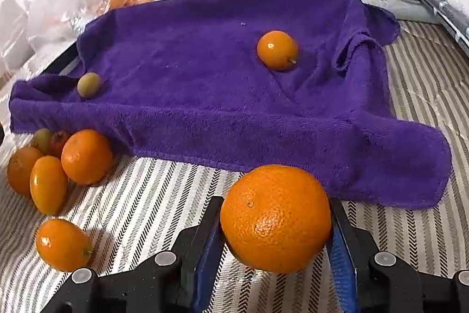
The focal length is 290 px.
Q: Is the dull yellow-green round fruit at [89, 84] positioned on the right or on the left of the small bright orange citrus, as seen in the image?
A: left
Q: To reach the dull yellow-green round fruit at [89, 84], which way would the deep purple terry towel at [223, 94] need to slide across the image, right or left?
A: left
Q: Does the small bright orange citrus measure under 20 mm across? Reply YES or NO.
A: NO
